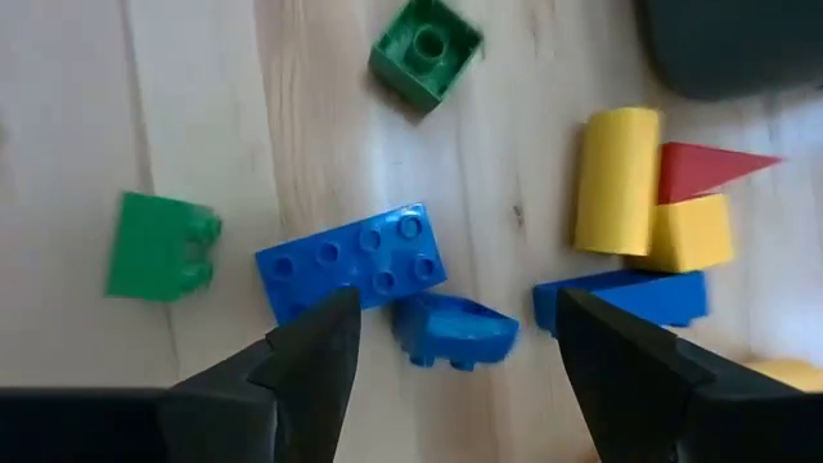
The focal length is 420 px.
Q1. how far ahead along the gripper direction is the flat blue block at <350, 263>
Round it. Don't use digits.
A1. Four centimetres

Q2. I need to know which of the green block at <160, 245> and the red wedge at <707, 167> is closer to the gripper fingertips.
A2. The green block

Q3. How far is the small rounded blue block at <458, 331> from the fingertips, broken down into sideways, up-down and forward-back? Round it. Don't use digits.
A3. Zero centimetres right, two centimetres down, two centimetres forward

Q4. Estimate the distance between the fingertips and the yellow cylinder block at <615, 180>. Round it. Don't use digits.
A4. Ten centimetres

Q5. For the flat blue block at <350, 263>, what's the left/right correction for the gripper? Round it. Don't use digits.
A5. Three centimetres left

